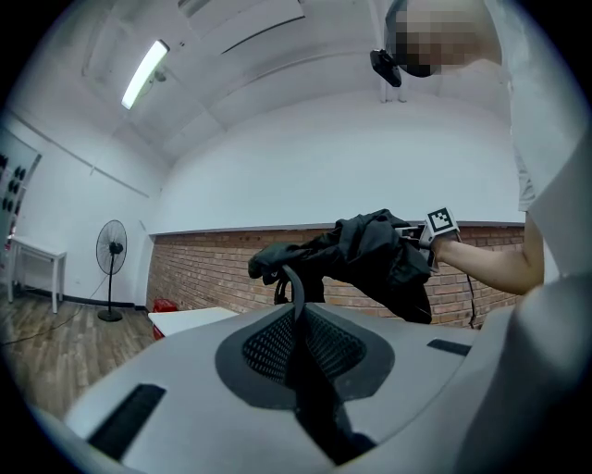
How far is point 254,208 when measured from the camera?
3.422ft

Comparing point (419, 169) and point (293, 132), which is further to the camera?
point (293, 132)

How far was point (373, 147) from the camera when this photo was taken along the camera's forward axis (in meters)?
0.871

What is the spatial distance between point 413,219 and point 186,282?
6.830 feet

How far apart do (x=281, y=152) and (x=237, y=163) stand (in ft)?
1.727

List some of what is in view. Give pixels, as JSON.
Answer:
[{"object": "jacket", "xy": [371, 260]}]

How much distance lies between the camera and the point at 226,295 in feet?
3.455

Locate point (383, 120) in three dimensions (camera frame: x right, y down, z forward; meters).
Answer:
(0.768, -1.032, 0.912)

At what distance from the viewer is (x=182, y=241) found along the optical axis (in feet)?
4.912

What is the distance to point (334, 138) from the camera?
3.295ft

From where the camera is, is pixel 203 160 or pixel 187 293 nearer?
pixel 187 293

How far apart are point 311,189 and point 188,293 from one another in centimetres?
160.7

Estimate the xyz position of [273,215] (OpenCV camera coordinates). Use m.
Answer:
(-0.168, -0.150, 0.968)

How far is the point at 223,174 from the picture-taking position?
4.418ft

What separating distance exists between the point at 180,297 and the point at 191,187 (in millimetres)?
1394

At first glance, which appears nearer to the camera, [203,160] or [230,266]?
[230,266]

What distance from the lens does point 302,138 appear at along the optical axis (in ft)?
3.664

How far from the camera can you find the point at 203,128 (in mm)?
1642
